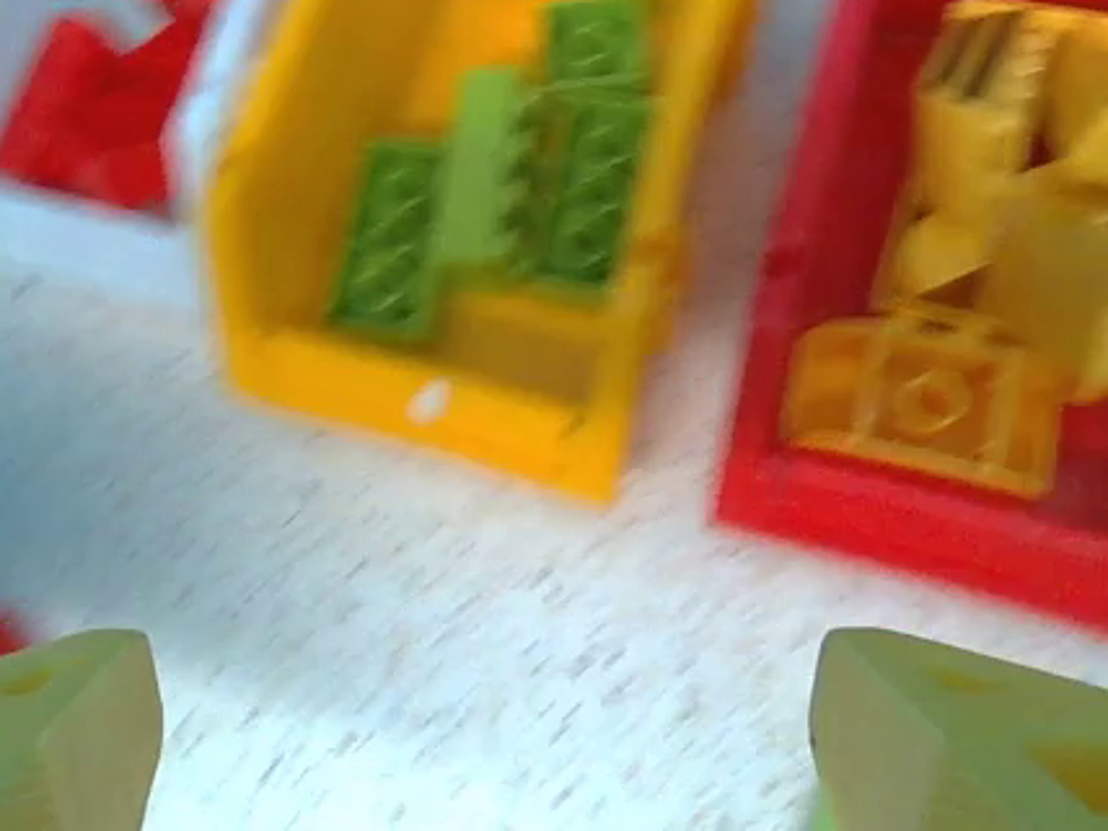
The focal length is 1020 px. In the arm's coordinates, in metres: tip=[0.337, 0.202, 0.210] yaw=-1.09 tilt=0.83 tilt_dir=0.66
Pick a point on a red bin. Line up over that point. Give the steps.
Red bin: pixel (985, 565)
Going straight down, the gripper lands at: (623, 674)
Gap right in the image ≈ 0.088 m
Gap up in the image ≈ 0.023 m
Image right, in the arm's axes = (cos(yaw), sin(yaw)) = (cos(-1.09), sin(-1.09)) = (0.462, -0.887)
Image up, in the arm's axes = (-sin(yaw), cos(yaw)) = (0.887, 0.462)
Move = gap right * image right + gap up * image up = 0.088 * (0.462, -0.887) + 0.023 * (0.887, 0.462) = (0.061, -0.067) m
Target = tip + move = (0.337, 0.202) + (0.061, -0.067) = (0.398, 0.135) m
Length of the move = sqrt(0.061^2 + (-0.067)^2) = 0.091 m
Lined up to begin with (within 0.02 m)? 0.091 >= 0.02, so no
